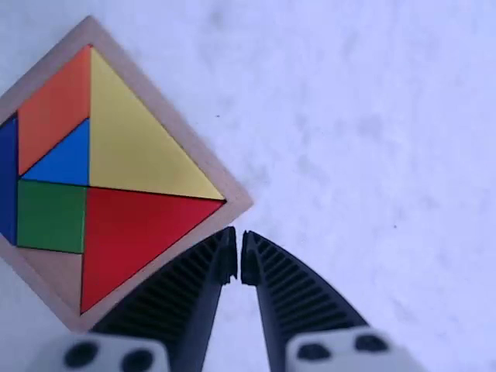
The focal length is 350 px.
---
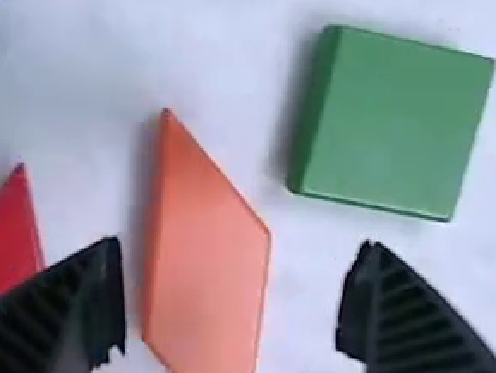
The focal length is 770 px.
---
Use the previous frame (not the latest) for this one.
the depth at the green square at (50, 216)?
Approximately 7 inches
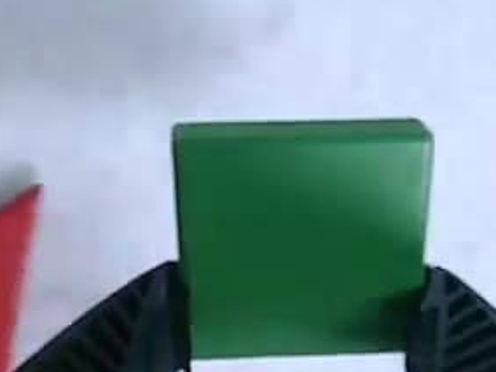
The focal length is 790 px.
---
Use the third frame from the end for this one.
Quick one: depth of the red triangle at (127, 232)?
Approximately 7 inches
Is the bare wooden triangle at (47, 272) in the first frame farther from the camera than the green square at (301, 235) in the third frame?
Yes
